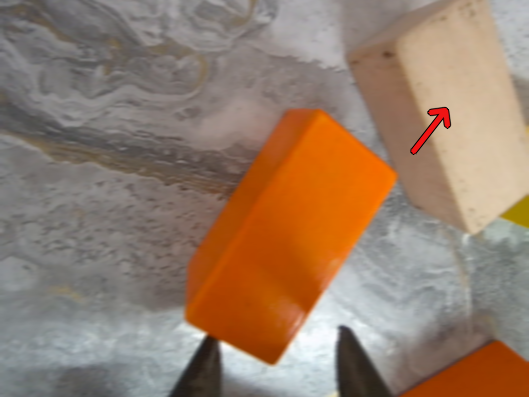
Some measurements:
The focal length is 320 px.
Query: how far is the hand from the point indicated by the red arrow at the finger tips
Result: Approx. 77 mm
